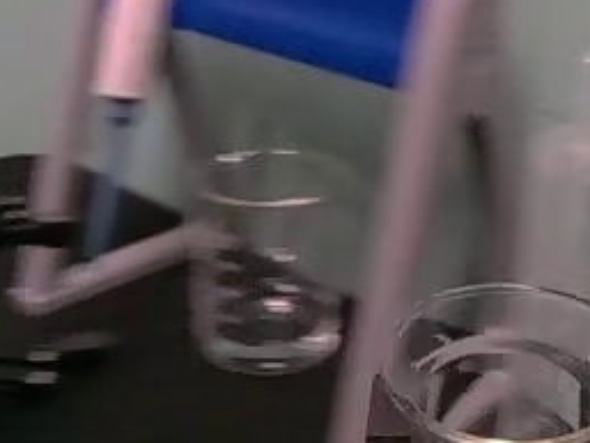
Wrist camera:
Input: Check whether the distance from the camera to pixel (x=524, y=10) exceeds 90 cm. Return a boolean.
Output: false
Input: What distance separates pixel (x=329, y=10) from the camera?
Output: 46 cm
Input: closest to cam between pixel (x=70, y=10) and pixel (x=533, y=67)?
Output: pixel (x=533, y=67)
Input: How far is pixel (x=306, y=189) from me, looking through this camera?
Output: 59 cm
